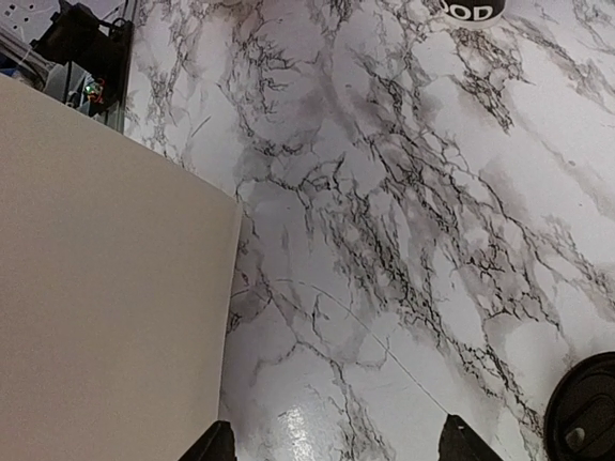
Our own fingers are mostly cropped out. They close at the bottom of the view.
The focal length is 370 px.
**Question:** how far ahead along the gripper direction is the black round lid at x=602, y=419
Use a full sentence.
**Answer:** Measured along the approach axis, the fingertips are short of the black round lid at x=602, y=419 by 2.2 in.

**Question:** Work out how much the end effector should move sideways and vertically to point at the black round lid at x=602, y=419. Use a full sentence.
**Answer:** Lining up the fingers on the black round lid at x=602, y=419 means moving them 7.1 in to the right and 3.7 in down.

